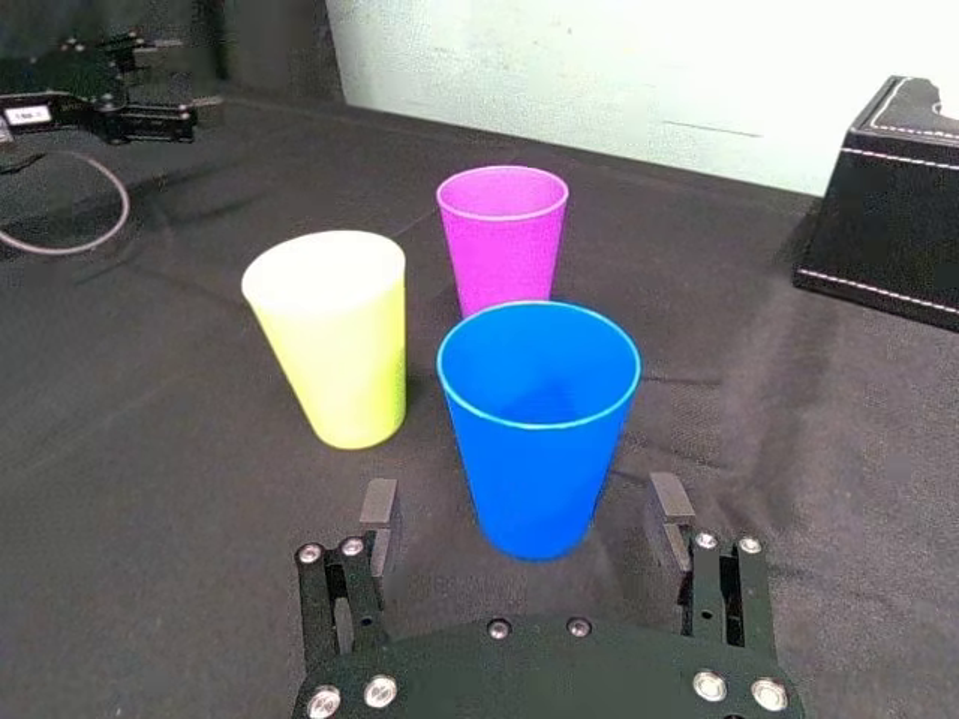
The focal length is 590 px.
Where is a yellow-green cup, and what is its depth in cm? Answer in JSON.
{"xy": [348, 306], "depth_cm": 20.8}
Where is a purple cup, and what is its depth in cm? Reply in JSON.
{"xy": [487, 201], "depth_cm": 31.7}
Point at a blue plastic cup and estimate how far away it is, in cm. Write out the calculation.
Location: (537, 375)
Opposite edges: (522, 302), (585, 534)
Apparent span = sqrt((585 - 522)^2 + (534 - 302)^2) = 240 px
Actual span ≈ 8.8 cm
Distance from the camera = focal length * actual span / apparent span = 590 * 8.8 / 240 = 21.6 cm
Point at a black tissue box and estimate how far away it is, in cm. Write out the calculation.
Location: (884, 243)
Opposite edges: (874, 307), (936, 88)
Apparent span = sqrt((936 - 874)^2 + (307 - 88)^2) = 228 px
Actual span ≈ 13.1 cm
Distance from the camera = focal length * actual span / apparent span = 590 * 13.1 / 228 = 33.9 cm
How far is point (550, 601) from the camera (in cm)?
20.9
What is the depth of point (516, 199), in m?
0.317
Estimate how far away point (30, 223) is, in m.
0.464
